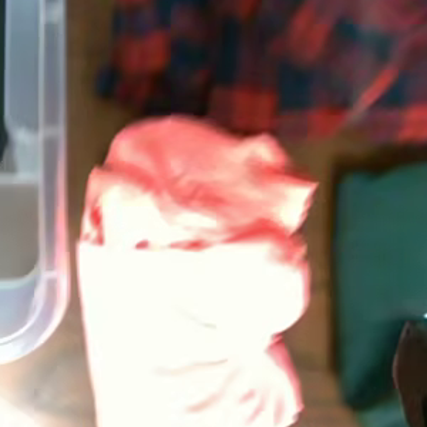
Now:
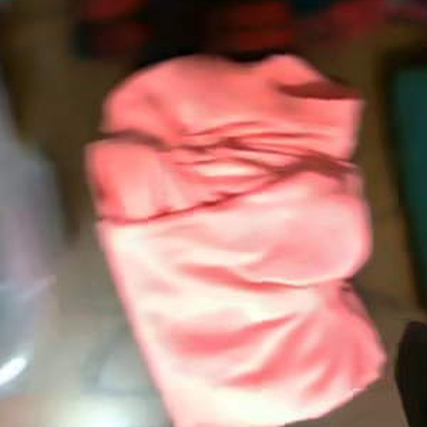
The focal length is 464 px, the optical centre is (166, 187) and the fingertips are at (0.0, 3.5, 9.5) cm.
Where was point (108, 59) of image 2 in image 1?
[124, 103]
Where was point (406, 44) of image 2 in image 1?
[354, 156]
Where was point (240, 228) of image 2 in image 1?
[201, 271]
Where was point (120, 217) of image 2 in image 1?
[104, 240]
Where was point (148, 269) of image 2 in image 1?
[115, 293]
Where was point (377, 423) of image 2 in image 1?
out of view
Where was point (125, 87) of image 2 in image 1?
[134, 130]
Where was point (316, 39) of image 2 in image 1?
[292, 132]
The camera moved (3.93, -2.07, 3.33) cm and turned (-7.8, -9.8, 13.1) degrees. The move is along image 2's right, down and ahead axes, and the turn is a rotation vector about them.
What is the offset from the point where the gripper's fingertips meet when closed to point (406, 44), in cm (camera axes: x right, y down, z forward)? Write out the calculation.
Same point in image 1: (354, 156)
Lens distortion: small
Without the rotation = (354, 156) rotated by (7.8, 9.8, -13.1) degrees = (439, 29)
Disparity in x = 439 - 406 = 33 px
Pixels from centre = 439 - 166 = 273 px
Depth = (focal length * move right - pixels from centre * move ahead) / disparity = (464 * 3.93 - 273 * 3.33) / 33 = (1823.52 - 909.09) / 33 = 914.43 / 33 = 27.7 cm
Right of the camera ~ 14.5 cm
Down from the camera ~ -8.6 cm
From the fingertips = (right, down, depth) - fingertips = (14.5, -8.6, 27.7) - (0.0, 3.5, 9.5) = (14.5, -12.1, 18.2) cm
Between the fingers? no
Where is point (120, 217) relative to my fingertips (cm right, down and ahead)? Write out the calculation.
Same point in image 1: (104, 240)
Lens distortion: small
Without the rotation = (104, 240) rotated by (7.8, 9.8, -13.1) degrees = (190, 180)
Disparity in x = 190 - 120 = 70 px
Pixels from centre = 190 - 166 = 24 px
Depth = (focal length * move right - pixels from centre * move ahead) / disparity = (464 * 3.93 - 24 * 3.33) / 70 = (1823.52 - 79.92) / 70 = 1743.6 / 70 = 24.9 cm
Right of the camera = (x - centre x) * depth / focal length = (120 - 166) * 24.9 / 464 = -2.5 cm
Down from the camera = (y - centre y) * depth / focal length = (217 - 187) * 24.9 / 464 = 1.6 cm
From the fingertips = (right, down, depth) - fingertips = (-2.5, 1.6, 24.9) - (0.0, 3.5, 9.5) = (-2.5, -1.9, 15.4) cm
Between the fingers? no
